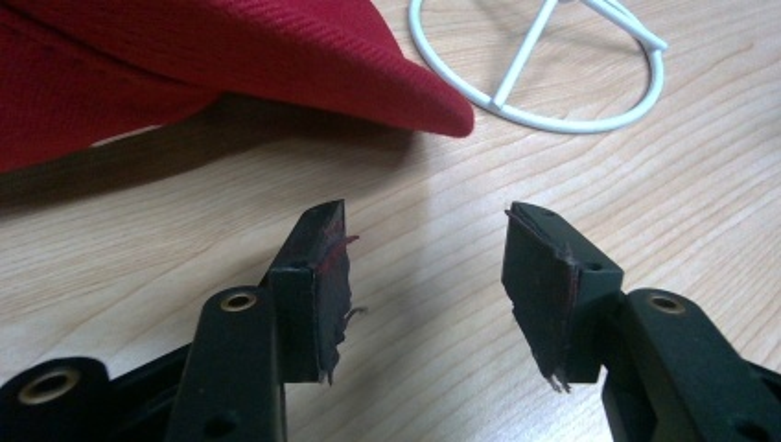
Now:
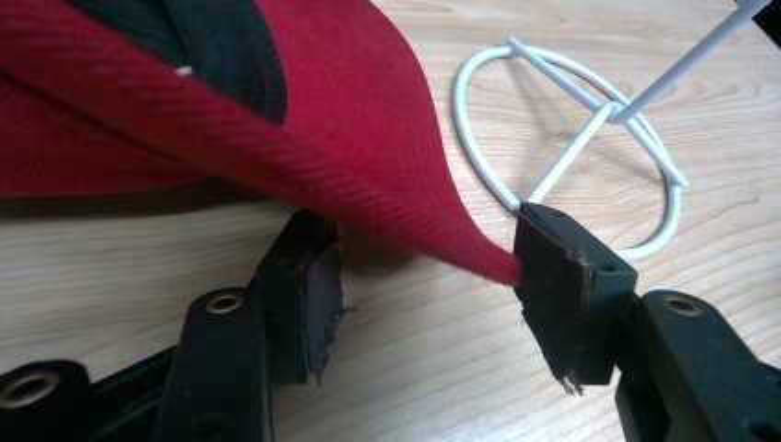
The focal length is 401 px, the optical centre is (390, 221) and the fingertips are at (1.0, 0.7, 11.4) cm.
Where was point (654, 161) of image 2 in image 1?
[629, 33]
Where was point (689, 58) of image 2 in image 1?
out of view
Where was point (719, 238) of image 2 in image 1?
[714, 90]
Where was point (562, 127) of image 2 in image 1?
[527, 26]
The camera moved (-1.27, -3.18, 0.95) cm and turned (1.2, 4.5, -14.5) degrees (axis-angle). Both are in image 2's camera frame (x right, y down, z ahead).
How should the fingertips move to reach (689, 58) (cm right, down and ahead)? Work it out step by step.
Same point in image 1: out of view, so can't triangulate
Depth by eye ≈ 15.8 cm
Right of the camera = (x - centre x) · depth / focal length = (689 - 390) · 15.8 / 401 = 11.8 cm
Down from the camera = (y - centre y) · depth / focal length = (58 - 221) · 15.8 / 401 = -6.4 cm
Offset = (right, down, depth) - fingertips = (11.8, -6.4, 15.8) - (1.0, 0.7, 11.4) = (10.8, -7.1, 4.4) cm
Between the fingers? no
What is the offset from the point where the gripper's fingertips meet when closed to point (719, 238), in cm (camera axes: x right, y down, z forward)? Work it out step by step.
Same point in image 1: (714, 90)
Lens distortion: small
Corrected for the turn = (714, 90) rotated by (-1.2, -4.5, 14.5) degrees = (683, 182)
Parallax in y = 182 - 238 = -56 px
Pixels from centre = 182 - 221 = -39 px
Depth = (focal length · move down - pixels from centre · move ahead) / parallax = (401 · (-3.18) - (-39) · 0.95) / (-56) = (-1275.18 - (-37.05)) / (-56) = -1238.13 / (-56) = 22.1 cm
Right of the camera ≈ 18.3 cm
Down from the camera ≈ 1.0 cm
Offset = (right, down, depth) - fingertips = (18.3, 1.0, 22.1) - (1.0, 0.7, 11.4) = (17.3, 0.3, 10.7) cm
Between the fingers? no
